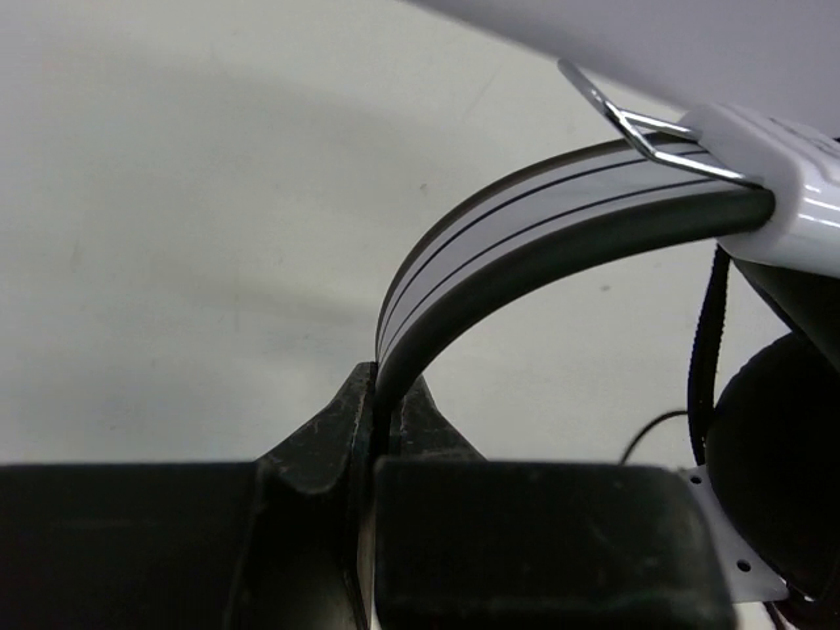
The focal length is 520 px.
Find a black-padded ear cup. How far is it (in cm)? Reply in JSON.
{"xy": [771, 440], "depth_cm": 16.7}
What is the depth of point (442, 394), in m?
0.453
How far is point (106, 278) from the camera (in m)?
0.374
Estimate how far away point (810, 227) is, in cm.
7.8
